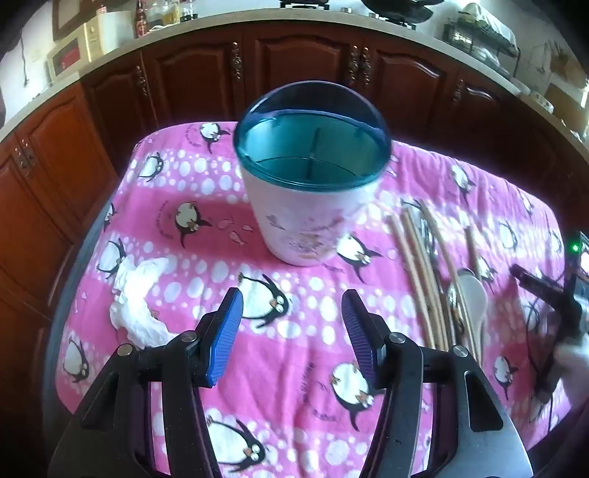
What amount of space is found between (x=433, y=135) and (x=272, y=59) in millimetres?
716

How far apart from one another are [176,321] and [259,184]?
0.477 feet

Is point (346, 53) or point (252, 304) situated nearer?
point (252, 304)

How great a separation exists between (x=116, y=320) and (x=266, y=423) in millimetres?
161

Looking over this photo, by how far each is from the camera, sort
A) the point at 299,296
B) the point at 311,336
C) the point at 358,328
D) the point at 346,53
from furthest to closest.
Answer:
1. the point at 346,53
2. the point at 299,296
3. the point at 311,336
4. the point at 358,328

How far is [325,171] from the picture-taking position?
167 mm

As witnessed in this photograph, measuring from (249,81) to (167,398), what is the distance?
2.866ft

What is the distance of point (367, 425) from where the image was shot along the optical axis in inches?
5.17

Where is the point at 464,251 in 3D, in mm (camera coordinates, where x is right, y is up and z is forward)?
(230, -14, 237)

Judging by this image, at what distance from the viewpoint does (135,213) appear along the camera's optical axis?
0.247 m

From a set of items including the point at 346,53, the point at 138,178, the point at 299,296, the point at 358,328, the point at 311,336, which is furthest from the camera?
the point at 346,53

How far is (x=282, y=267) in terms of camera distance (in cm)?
22.3

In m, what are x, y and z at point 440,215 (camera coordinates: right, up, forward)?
(0.209, 0.035, 0.269)

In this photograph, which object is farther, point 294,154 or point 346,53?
point 346,53

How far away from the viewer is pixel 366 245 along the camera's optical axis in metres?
0.241

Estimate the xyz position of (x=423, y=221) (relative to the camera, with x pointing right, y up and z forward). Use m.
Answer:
(0.173, 0.024, 0.261)

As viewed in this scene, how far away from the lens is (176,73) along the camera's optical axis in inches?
23.45

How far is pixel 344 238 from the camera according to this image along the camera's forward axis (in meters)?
0.197

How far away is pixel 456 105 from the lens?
618 millimetres

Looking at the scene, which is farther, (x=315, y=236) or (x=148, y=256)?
(x=148, y=256)

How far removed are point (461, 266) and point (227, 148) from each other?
34.8 cm

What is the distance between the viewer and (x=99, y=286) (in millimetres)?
191

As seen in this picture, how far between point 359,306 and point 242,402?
129 millimetres
